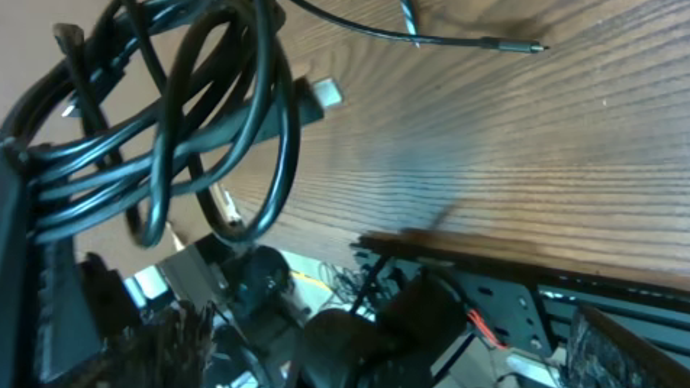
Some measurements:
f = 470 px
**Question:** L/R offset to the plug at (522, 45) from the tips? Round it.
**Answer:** 7 cm right

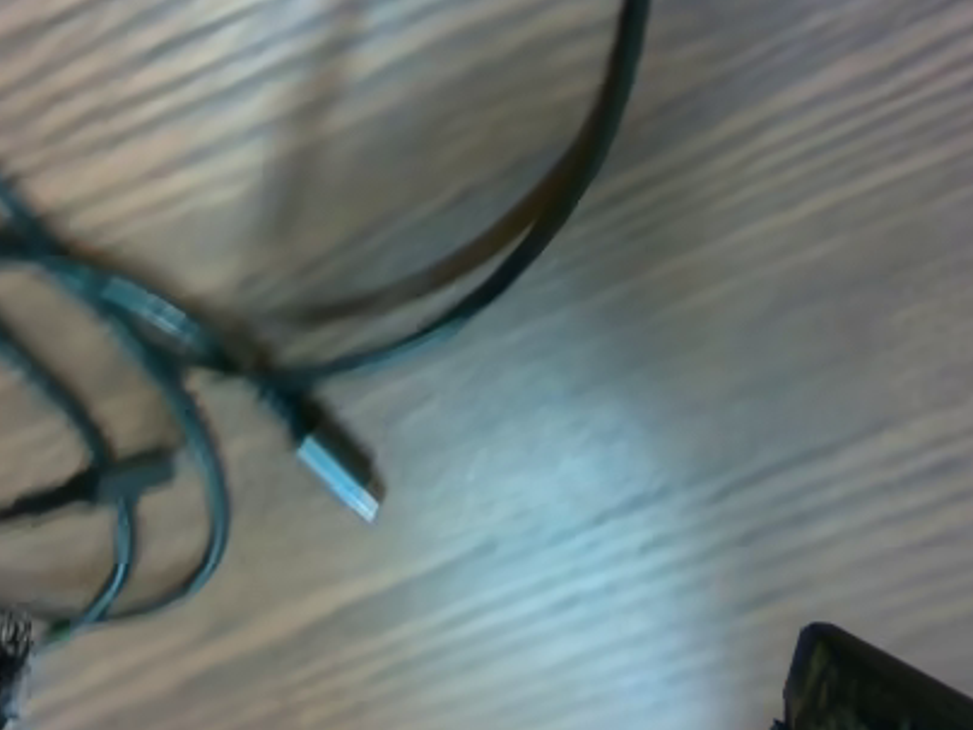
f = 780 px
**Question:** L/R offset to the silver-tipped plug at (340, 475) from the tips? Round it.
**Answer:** 2 cm left

